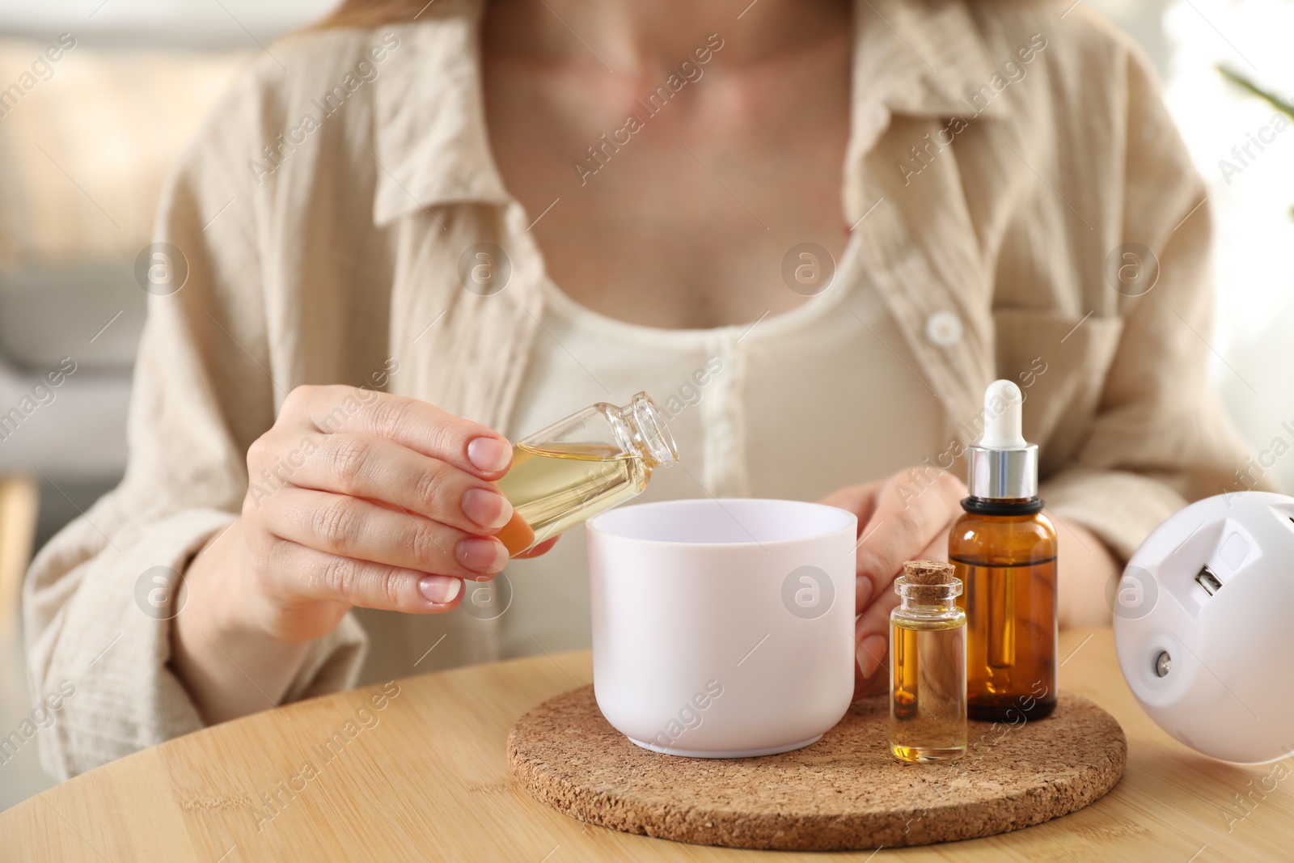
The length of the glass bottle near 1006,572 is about 11 cm.
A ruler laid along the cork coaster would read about 17 cm.
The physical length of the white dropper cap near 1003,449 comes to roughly 4 cm.
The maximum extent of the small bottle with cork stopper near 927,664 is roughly 6 cm.
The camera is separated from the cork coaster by 47 cm.
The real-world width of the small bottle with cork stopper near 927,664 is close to 2 cm.
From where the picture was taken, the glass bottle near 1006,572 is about 52 cm away.
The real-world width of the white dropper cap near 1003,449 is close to 2 cm.
